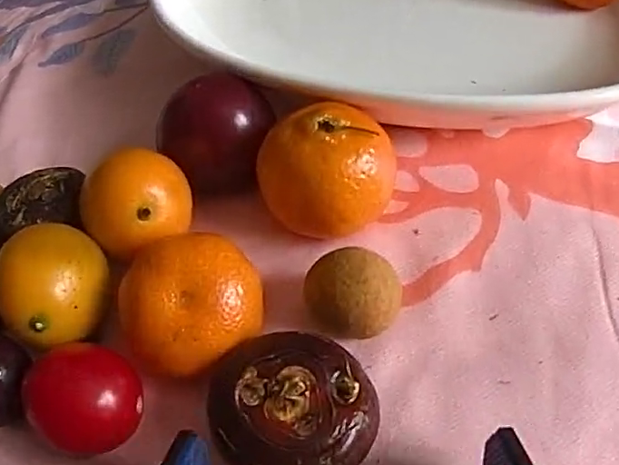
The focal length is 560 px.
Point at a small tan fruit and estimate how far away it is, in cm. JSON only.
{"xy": [349, 290], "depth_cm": 13.9}
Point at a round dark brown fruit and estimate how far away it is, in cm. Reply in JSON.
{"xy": [289, 400], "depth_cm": 12.3}
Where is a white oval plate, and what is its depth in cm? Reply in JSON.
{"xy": [426, 44], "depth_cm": 21.2}
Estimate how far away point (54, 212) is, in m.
0.157
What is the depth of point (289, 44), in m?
0.216
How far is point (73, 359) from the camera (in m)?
0.124
